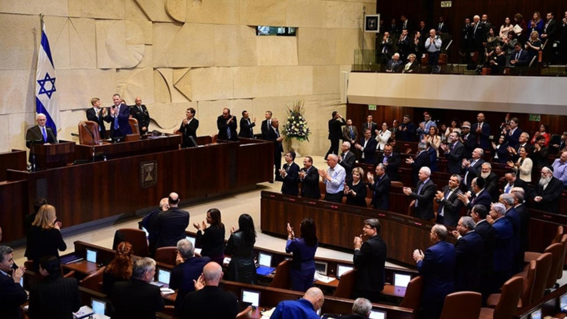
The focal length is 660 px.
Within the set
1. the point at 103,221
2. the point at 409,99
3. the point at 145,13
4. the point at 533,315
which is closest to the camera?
the point at 533,315

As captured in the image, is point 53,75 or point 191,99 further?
point 191,99

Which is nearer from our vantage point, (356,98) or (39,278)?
(39,278)

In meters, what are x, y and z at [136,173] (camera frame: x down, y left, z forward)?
(0.25, 2.73, 12.27)

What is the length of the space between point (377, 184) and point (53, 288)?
6184mm

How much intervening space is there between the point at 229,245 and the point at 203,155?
6.41 meters

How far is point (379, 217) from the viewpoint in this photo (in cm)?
1030

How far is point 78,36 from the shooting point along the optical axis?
14.4m

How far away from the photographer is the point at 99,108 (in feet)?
44.8

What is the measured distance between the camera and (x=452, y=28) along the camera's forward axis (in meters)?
21.2

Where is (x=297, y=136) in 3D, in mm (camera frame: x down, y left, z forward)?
(-662, -393, 19047)

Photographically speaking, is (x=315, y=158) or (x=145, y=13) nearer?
(x=145, y=13)

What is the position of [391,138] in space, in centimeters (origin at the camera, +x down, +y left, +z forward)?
(-50, -257, 1570)

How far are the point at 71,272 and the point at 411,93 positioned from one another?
1391 cm

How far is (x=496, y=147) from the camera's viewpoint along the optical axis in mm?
14125

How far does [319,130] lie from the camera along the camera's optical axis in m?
20.5

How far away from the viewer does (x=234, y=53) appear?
1784 cm

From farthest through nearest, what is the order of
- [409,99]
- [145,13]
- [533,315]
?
[409,99] → [145,13] → [533,315]

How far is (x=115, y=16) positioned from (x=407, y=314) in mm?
11020

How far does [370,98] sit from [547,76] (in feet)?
17.6

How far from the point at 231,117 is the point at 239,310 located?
868 cm

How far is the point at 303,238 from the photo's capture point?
23.7ft

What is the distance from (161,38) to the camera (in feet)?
52.6
